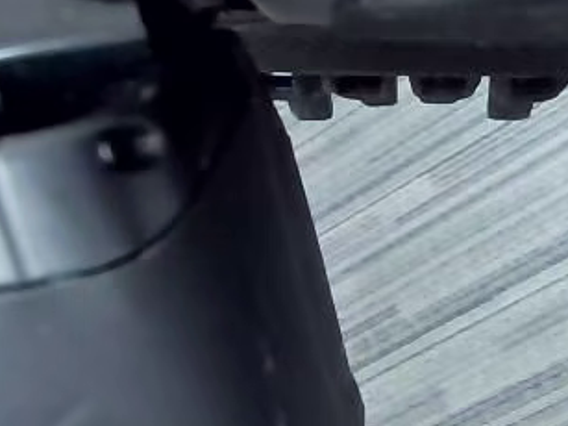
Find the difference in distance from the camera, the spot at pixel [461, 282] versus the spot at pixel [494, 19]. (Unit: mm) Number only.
540
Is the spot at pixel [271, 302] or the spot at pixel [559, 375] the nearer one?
spot at pixel [271, 302]
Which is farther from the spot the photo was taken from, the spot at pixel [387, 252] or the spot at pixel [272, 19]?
spot at pixel [387, 252]
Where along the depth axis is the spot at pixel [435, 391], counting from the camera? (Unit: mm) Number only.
598
